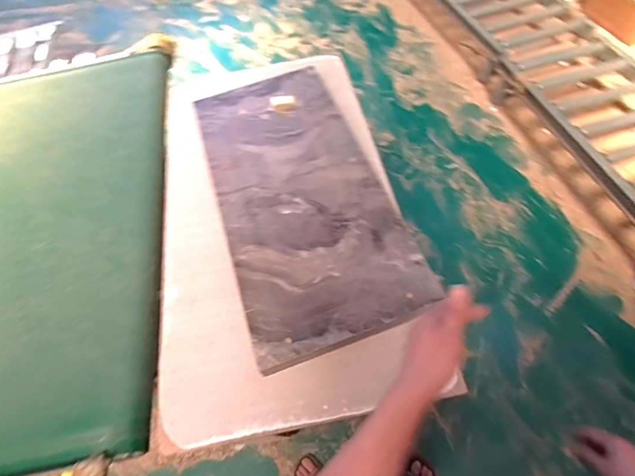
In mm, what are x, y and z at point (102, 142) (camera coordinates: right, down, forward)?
(-605, -269, 998)

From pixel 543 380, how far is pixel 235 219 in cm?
131.6

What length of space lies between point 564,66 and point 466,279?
1.53 metres

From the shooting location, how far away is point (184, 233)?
0.86m

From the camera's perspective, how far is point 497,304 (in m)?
1.57

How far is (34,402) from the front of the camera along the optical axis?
67.5cm

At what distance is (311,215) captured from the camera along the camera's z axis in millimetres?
812

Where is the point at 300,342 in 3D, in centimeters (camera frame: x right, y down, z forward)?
(-3.2, 19.0, 67.8)

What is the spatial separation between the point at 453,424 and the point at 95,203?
1.39 metres

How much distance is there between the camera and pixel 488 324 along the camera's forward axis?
1.52 meters

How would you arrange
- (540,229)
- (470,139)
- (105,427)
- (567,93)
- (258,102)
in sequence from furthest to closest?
(567,93) > (470,139) > (540,229) > (258,102) > (105,427)

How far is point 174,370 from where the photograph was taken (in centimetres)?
71.2

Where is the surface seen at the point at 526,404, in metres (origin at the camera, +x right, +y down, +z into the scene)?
(0.753, 0.599, 1.375)

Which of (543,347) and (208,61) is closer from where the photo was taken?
(543,347)

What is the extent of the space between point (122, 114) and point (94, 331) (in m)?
0.64

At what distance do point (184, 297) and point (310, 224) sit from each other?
311 millimetres

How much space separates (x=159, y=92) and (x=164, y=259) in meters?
0.61

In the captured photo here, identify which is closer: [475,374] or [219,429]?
[219,429]

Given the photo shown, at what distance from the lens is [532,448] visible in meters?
1.34

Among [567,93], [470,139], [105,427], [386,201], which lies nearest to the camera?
[105,427]

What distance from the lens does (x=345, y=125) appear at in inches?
36.50

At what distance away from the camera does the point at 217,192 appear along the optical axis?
33.60 inches

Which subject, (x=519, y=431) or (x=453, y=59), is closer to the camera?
(x=519, y=431)
